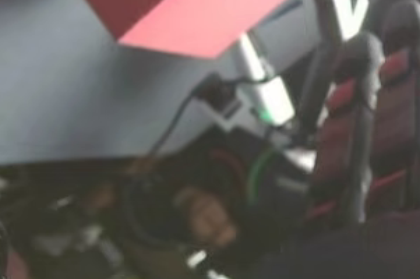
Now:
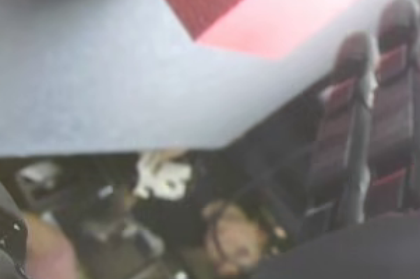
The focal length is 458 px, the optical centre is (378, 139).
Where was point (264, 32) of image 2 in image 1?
[194, 30]
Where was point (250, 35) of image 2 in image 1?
[178, 33]
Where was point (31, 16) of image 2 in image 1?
out of view
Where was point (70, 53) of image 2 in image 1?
out of view
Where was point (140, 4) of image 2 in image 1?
[70, 7]
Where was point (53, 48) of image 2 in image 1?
out of view
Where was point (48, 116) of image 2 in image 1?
out of view
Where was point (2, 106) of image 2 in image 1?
out of view
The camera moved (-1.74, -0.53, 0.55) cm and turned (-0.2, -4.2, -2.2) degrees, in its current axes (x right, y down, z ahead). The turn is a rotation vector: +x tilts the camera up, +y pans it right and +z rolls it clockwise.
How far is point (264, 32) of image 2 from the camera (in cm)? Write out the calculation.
Match in image 1: (194, 30)
Lens distortion: small
Corrected for the turn = (194, 30) rotated by (0.2, 4.2, 2.2) degrees = (236, 25)
Disparity in x = 236 - 264 = -28 px
Pixels from centre = 236 - 378 = -142 px
Depth = (focal length * move right - pixels from centre * move ahead) / disparity = (458 * (-1.74) - (-142) * 0.55) / (-28) = (-796.92 - (-78.1)) / (-28) = -718.82 / (-28) = 25.7 cm
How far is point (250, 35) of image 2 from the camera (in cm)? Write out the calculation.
Match in image 1: (178, 33)
Lens distortion: small
Corrected for the turn = (178, 33) rotated by (0.2, 4.2, 2.2) degrees = (221, 28)
Disparity in x = 221 - 250 = -29 px
Pixels from centre = 221 - 378 = -157 px
Depth = (focal length * move right - pixels from centre * move ahead) / disparity = (458 * (-1.74) - (-157) * 0.55) / (-29) = (-796.92 - (-86.35)) / (-29) = -710.57 / (-29) = 24.5 cm
